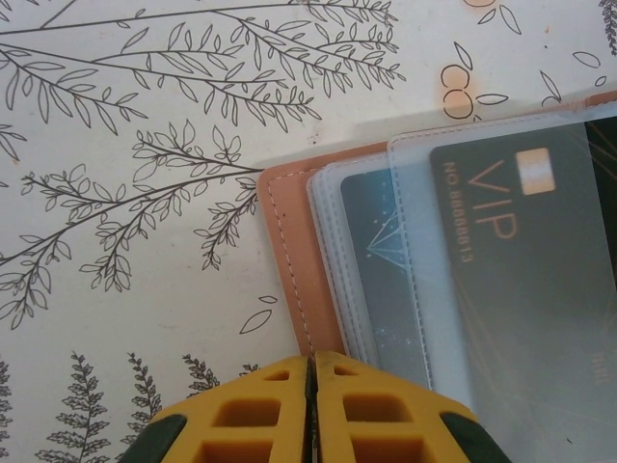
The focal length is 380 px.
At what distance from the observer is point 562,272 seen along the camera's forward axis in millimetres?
98

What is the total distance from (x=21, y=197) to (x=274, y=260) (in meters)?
0.062

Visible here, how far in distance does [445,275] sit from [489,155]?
0.032 meters

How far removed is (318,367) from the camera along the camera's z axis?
8.1 cm

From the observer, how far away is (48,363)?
0.088 metres

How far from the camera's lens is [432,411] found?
0.063m

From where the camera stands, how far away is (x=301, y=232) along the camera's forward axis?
0.315ft

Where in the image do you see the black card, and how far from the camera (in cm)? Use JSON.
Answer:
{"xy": [521, 290], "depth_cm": 9.7}

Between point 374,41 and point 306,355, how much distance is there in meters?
0.088

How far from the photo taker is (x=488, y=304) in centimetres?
9.5

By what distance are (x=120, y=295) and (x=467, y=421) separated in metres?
0.079

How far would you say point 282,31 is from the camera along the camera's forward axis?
103mm

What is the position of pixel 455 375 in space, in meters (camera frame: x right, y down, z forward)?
(0.038, 0.036, 0.095)

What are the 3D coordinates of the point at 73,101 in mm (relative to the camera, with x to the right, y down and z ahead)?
(-57, -32, 93)

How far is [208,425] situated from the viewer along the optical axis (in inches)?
2.37
